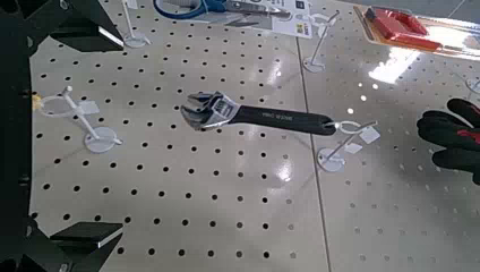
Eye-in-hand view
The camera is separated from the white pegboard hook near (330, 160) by 32.2 cm.
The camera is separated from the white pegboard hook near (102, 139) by 28.3 cm.
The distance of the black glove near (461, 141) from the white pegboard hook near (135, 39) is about 44.0 cm.
